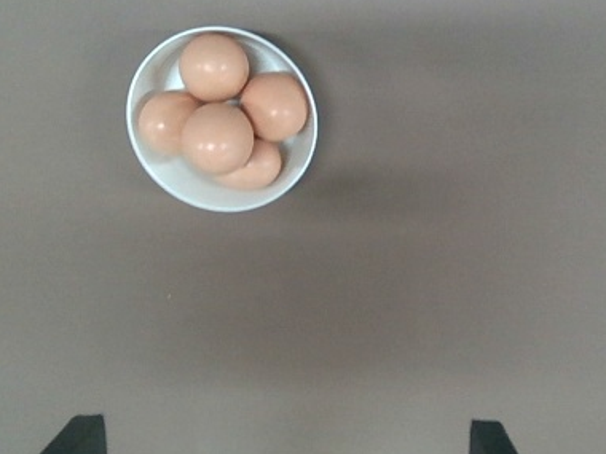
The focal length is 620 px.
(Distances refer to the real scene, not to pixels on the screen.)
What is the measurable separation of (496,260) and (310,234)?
0.142 meters

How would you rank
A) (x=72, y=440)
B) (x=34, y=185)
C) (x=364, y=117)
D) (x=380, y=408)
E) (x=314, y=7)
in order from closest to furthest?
(x=72, y=440) < (x=314, y=7) < (x=364, y=117) < (x=34, y=185) < (x=380, y=408)

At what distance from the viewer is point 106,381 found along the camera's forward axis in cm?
53.0

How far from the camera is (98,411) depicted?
545 mm

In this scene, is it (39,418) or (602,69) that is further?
(39,418)

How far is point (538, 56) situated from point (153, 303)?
33.6cm

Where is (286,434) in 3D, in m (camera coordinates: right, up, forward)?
(-0.014, -0.181, 0.545)

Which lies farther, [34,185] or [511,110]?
[34,185]

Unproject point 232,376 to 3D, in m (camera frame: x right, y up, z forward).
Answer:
(-0.058, -0.124, 0.521)

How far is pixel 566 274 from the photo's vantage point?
18.15 inches

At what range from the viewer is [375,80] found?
1.333 feet

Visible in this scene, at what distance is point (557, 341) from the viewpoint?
1.599 ft

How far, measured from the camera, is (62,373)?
529mm

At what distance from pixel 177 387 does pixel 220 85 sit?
281 mm

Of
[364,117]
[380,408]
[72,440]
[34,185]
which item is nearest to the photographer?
[72,440]

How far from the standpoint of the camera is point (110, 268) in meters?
0.481

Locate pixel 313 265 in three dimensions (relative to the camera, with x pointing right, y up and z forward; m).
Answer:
(0.008, -0.029, 0.471)

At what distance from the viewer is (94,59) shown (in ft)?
1.350

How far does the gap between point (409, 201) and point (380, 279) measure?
0.068 meters

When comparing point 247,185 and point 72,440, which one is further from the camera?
point 247,185

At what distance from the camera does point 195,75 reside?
0.361 meters

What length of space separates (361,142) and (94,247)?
0.709 ft

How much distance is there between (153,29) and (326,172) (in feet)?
0.488
